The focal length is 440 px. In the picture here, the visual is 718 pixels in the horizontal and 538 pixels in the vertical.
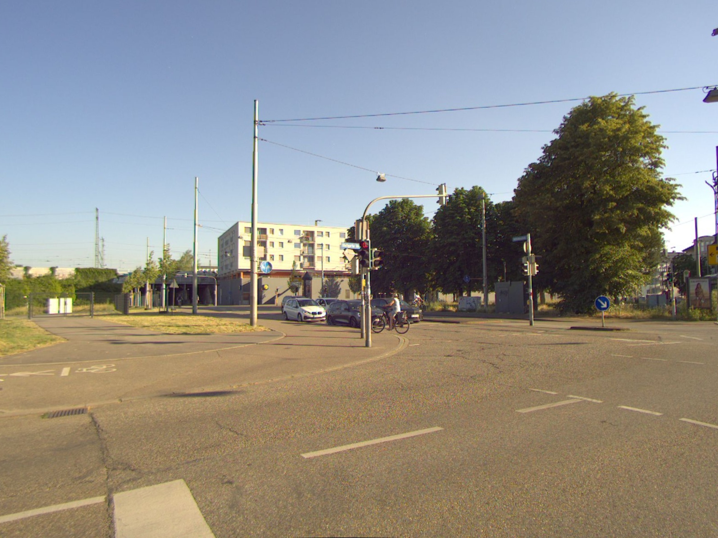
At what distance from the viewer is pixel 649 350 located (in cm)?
1066

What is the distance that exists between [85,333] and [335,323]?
10436mm

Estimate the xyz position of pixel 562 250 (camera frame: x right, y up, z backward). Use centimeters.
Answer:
(1544, 134, -3384)

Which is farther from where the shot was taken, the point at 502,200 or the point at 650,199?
the point at 502,200

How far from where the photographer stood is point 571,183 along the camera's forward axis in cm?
3226

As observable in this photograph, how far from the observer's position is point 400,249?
179ft

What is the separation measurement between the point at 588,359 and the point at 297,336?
9.02m

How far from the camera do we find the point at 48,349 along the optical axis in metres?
11.6

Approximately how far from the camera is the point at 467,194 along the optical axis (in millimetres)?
50374

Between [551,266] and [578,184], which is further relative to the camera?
[551,266]

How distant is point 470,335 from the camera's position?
50.4 ft

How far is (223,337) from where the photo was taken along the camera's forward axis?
1442 cm

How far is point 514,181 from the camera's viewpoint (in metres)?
34.0

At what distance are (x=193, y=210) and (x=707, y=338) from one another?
104 ft

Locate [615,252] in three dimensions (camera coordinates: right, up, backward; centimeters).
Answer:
(1790, 111, -3135)

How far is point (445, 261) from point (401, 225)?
8295mm

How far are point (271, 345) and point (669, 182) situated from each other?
1298 inches

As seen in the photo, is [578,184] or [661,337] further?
[578,184]

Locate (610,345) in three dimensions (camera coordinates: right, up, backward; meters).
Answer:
(6.49, -1.91, -11.55)

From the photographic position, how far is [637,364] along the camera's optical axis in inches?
340

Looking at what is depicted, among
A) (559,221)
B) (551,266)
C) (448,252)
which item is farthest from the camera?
(448,252)

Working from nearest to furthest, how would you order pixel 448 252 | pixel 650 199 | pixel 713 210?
pixel 713 210
pixel 650 199
pixel 448 252

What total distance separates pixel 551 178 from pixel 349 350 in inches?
1153
